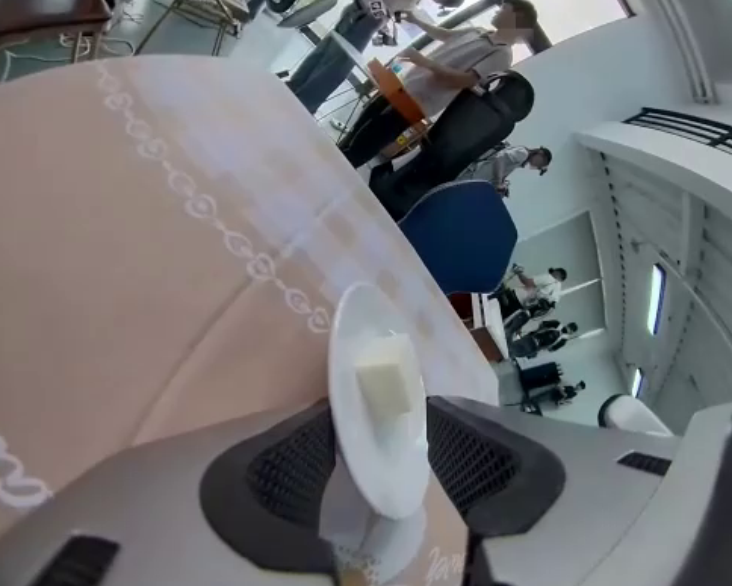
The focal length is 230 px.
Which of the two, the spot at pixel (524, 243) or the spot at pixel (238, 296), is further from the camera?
spot at pixel (524, 243)
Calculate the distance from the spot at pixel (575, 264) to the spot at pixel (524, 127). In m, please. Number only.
2.44
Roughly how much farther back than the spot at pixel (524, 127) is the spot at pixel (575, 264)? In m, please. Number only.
0.85
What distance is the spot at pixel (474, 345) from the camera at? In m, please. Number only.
0.34
